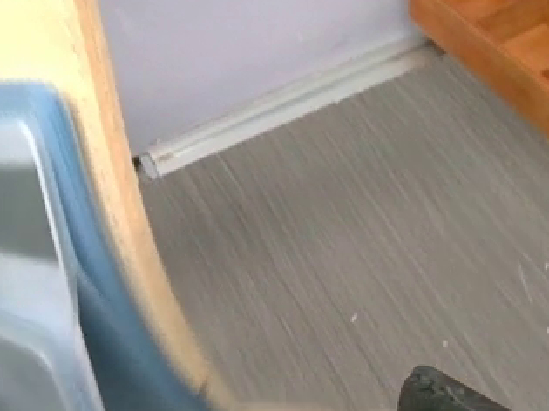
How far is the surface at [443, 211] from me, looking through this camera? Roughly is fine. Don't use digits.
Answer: six hundred thirty-six millimetres
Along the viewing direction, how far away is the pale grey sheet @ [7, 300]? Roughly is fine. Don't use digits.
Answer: one hundred six millimetres
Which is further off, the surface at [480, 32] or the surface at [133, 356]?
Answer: the surface at [480, 32]
